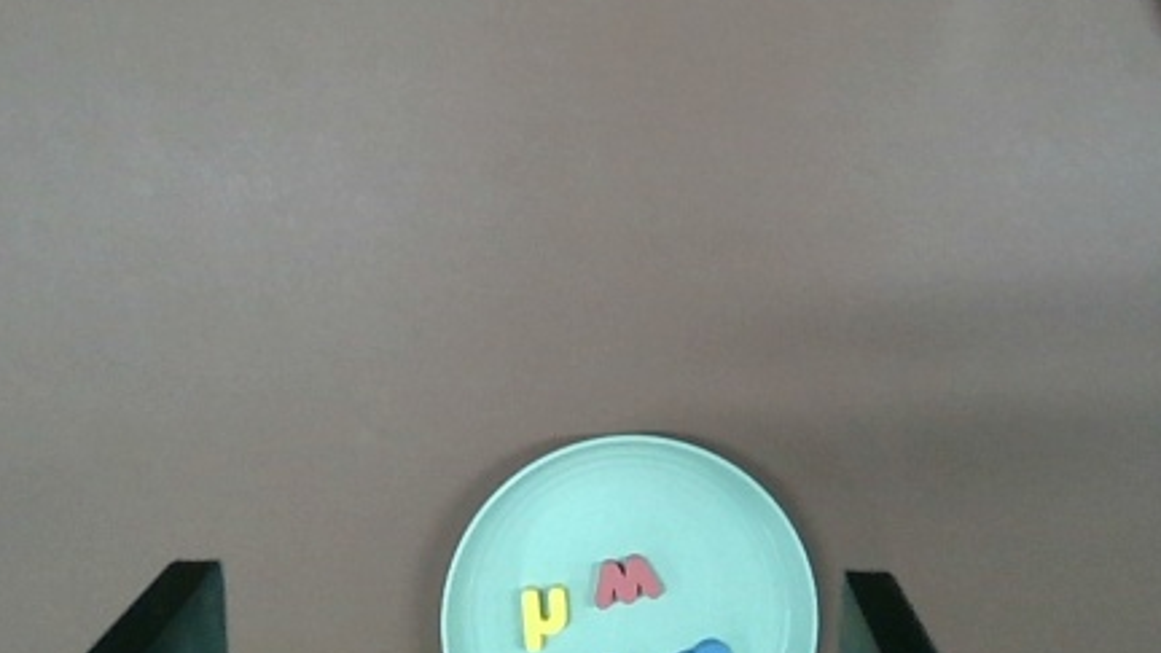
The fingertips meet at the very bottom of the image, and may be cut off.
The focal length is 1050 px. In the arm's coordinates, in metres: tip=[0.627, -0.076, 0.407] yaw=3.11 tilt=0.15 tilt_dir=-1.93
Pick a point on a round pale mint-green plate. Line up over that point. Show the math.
Round pale mint-green plate: pixel (665, 501)
Going straight down, the gripper lands at: (548, 382)
Gap right in the image ≈ 0.063 m
Gap up in the image ≈ -0.066 m
Image right, in the arm's axes = (cos(yaw), sin(yaw)) = (cos(3.11), sin(3.11)) = (-1.000, 0.032)
Image up, in the arm's axes = (-sin(yaw), cos(yaw)) = (-0.032, -1.000)
Move = gap right × image right + gap up × image up = 0.063 × (-1.000, 0.032) + (-0.066) × (-0.032, -1.000) = (-0.061, 0.068) m
New position = tip + move = (0.627, -0.076) + (-0.061, 0.068) = (0.566, -0.008) m
Distance to move = √((-0.061)² + 0.068²) = 0.091 m
Lined up already (within 0.02 m)? 0.091 ≥ 0.02, so no
